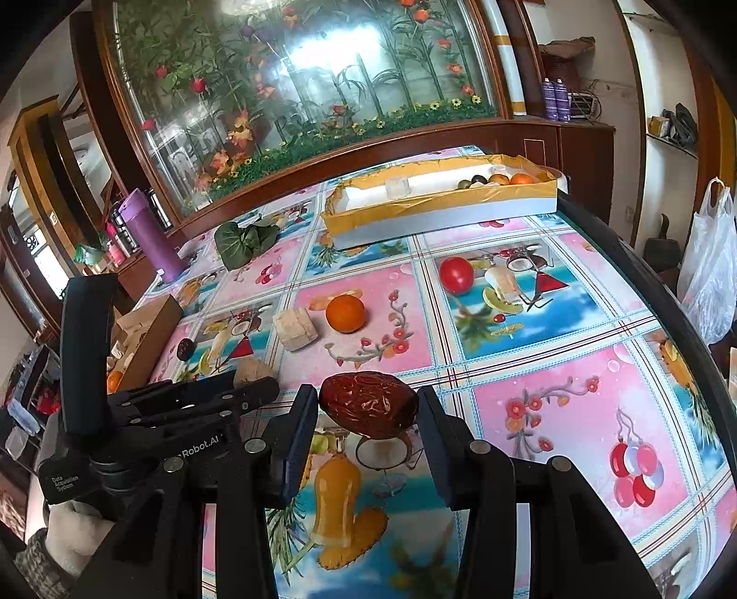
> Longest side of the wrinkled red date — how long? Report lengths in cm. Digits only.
4.1
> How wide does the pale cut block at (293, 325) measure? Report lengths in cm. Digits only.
3.0
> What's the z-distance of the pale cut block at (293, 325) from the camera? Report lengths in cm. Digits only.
22.3
